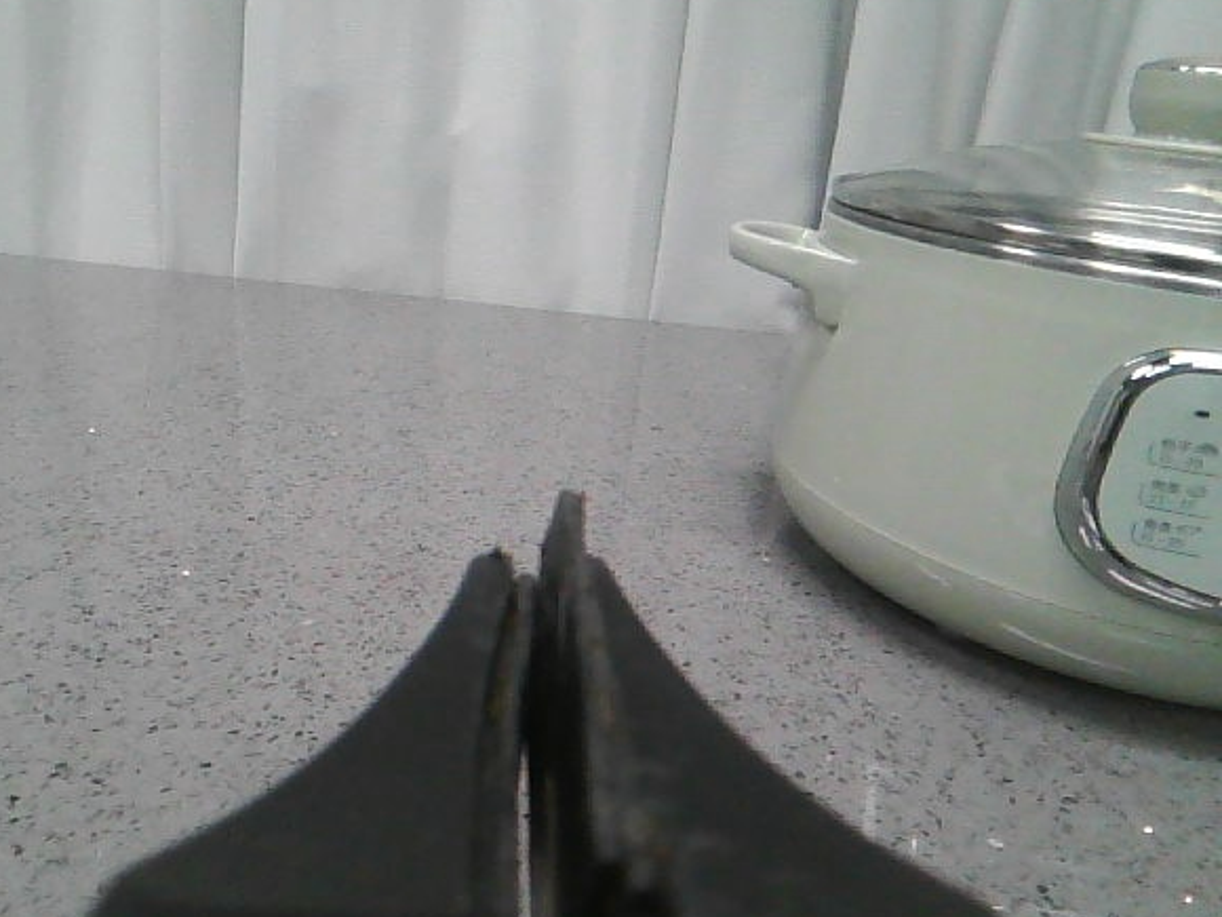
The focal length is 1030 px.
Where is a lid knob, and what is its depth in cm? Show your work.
Location: (1176, 91)
Endpoints: (1175, 60), (1175, 138)
Size in pixels = 138 - 60 = 78 px
True size ≈ 2.6 cm
Depth = focal length * true size / size in pixels = 1030 * 2.6 / 78 = 34.3 cm
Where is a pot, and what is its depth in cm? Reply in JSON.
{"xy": [999, 431], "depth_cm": 30.5}
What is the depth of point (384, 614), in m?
0.33
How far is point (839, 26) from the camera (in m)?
0.72
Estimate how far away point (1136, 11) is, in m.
0.71
